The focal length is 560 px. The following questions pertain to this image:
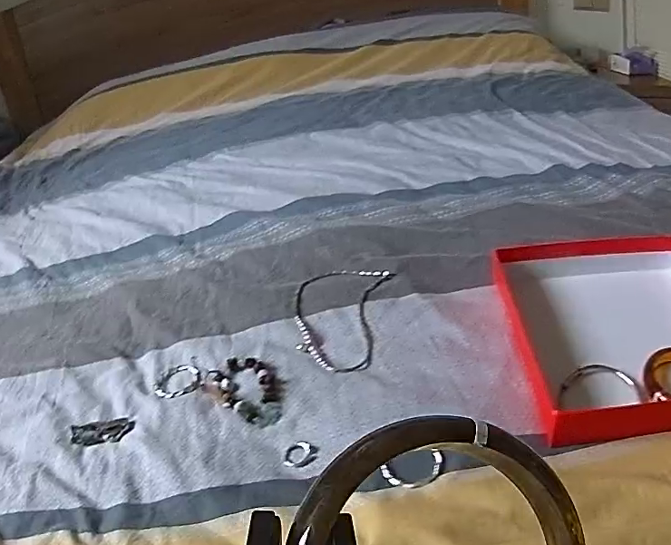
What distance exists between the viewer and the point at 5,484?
371 millimetres

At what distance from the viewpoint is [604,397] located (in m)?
0.388

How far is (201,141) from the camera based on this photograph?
3.687ft

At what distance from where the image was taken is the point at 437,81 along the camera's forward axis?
131.4cm

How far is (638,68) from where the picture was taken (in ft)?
5.804

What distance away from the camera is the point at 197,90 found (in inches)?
55.58

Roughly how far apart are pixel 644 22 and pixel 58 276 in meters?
2.192

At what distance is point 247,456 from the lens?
379 mm

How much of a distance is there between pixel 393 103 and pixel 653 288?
0.795 meters

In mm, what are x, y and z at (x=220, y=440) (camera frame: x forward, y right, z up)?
(394, -85, -123)

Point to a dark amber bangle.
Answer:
[556, 520]

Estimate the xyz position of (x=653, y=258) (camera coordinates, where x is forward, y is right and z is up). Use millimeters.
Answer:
(501, 318, 28)

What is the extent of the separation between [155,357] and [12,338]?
215 millimetres

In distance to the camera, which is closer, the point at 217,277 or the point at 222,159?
the point at 217,277

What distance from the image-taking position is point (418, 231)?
2.075 feet

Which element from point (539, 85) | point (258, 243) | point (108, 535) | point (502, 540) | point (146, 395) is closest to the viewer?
point (502, 540)

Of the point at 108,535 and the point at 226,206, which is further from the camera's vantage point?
the point at 226,206

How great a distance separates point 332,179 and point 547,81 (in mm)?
793
